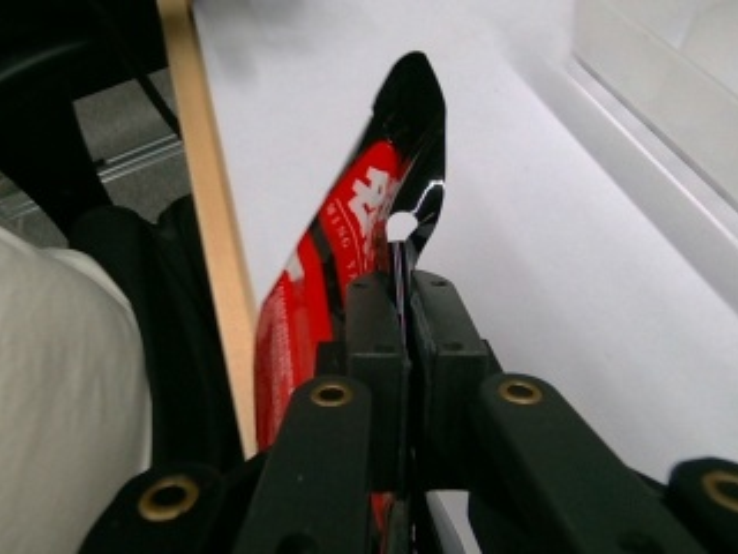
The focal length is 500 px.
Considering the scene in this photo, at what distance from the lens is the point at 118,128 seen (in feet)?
4.759

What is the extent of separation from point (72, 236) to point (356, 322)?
404mm

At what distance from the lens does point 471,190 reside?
0.262m

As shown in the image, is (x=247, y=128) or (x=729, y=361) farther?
(x=247, y=128)

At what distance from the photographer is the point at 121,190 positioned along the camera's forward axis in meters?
1.317

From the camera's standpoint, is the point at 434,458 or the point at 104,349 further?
the point at 104,349

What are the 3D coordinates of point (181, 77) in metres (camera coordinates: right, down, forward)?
(-0.139, -0.148, 0.365)

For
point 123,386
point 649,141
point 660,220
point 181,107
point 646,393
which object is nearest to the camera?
point 646,393

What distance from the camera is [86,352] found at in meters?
0.277

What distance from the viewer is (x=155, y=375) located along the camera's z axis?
308 mm

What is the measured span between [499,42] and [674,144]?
129mm

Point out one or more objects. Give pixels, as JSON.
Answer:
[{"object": "packet", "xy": [351, 243]}]

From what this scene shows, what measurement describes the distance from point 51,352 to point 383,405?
25.1cm

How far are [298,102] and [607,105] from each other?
0.601ft

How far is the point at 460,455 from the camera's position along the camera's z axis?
0.261 ft

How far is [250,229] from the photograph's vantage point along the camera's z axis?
10.75 inches

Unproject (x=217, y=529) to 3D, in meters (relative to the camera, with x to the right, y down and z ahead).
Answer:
(-0.016, 0.027, 0.053)

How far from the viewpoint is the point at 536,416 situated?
0.065 metres
